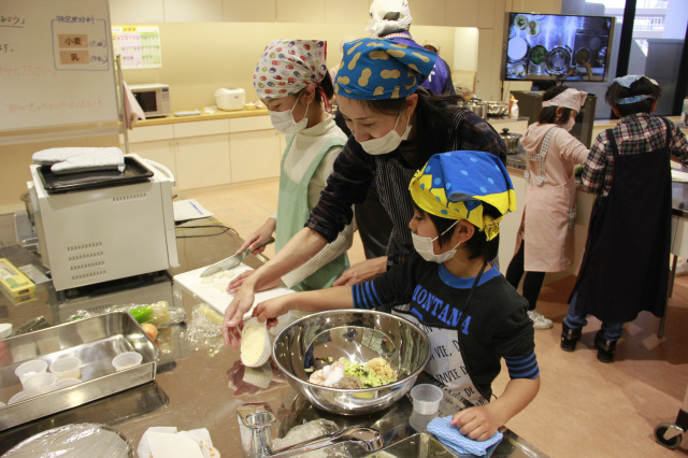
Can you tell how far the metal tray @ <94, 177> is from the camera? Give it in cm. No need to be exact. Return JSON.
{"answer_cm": 260}
